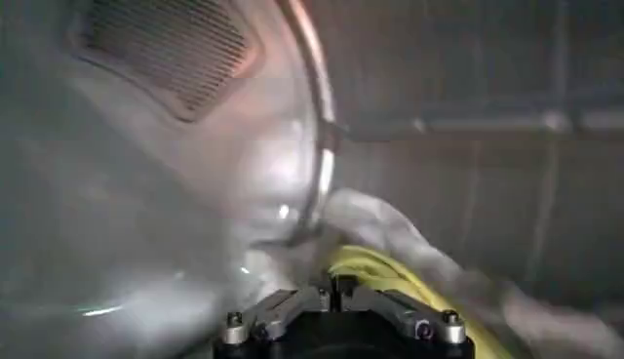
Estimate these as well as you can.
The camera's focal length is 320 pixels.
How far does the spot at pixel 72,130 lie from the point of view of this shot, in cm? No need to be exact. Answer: I'd estimate 32 cm.
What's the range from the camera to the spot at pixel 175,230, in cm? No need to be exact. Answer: 39 cm from the camera.
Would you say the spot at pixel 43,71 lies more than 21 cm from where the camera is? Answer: yep
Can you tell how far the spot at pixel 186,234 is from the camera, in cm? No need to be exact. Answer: 40 cm or so.
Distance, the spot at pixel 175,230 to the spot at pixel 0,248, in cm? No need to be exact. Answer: 15 cm
